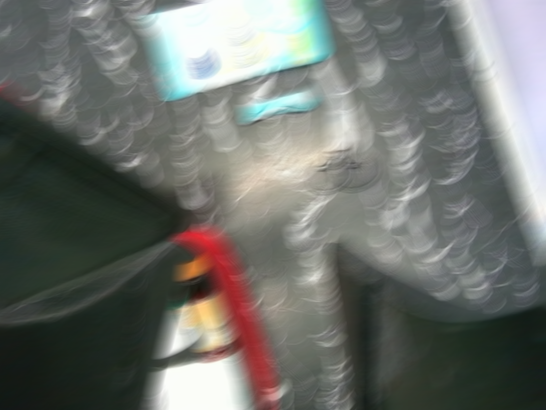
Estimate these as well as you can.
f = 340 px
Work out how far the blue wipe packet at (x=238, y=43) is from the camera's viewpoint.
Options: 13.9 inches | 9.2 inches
13.9 inches
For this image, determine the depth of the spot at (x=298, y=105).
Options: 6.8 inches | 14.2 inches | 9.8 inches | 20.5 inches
14.2 inches
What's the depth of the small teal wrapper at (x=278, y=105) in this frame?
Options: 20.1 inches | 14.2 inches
14.2 inches
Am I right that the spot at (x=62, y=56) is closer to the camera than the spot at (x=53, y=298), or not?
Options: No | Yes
No
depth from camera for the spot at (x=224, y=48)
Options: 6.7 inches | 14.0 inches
14.0 inches
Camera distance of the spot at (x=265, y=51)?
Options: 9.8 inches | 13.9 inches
13.9 inches
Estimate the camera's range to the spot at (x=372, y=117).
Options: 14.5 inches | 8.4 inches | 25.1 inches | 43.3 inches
14.5 inches
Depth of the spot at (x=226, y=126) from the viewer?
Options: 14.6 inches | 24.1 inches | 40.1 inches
14.6 inches
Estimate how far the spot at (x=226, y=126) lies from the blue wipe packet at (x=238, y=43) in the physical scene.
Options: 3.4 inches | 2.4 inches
3.4 inches
